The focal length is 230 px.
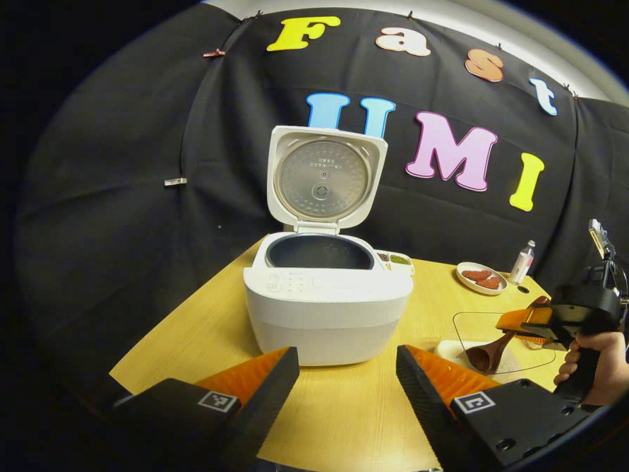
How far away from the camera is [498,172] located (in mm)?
656

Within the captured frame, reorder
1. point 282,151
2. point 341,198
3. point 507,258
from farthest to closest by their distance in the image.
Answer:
point 507,258
point 341,198
point 282,151

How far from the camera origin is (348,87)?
677mm

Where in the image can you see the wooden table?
[344,426]

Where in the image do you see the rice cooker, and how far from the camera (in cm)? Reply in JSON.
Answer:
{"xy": [326, 306], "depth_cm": 24.6}

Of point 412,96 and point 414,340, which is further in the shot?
point 412,96

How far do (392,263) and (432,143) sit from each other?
0.529 metres

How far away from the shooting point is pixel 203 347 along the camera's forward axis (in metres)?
0.322

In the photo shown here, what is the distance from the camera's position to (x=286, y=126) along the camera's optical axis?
40.7 centimetres

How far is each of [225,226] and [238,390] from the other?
2.935 feet

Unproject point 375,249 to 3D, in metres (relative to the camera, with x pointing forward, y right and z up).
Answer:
(0.859, 0.240, -0.058)

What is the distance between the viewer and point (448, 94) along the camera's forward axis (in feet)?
1.954

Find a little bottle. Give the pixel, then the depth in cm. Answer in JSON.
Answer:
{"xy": [522, 261], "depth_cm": 55.3}

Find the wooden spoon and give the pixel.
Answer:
[491,352]

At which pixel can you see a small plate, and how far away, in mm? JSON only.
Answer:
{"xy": [481, 278], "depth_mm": 603}

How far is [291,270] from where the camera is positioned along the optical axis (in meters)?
0.286

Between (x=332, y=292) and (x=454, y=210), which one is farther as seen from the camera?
(x=454, y=210)

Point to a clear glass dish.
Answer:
(477, 320)

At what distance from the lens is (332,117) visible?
0.729m

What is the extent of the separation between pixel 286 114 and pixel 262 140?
148mm

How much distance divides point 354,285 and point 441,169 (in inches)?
28.21

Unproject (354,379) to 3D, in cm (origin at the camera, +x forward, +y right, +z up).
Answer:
(28.7, 5.4, -25.9)

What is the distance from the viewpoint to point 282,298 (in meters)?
0.244
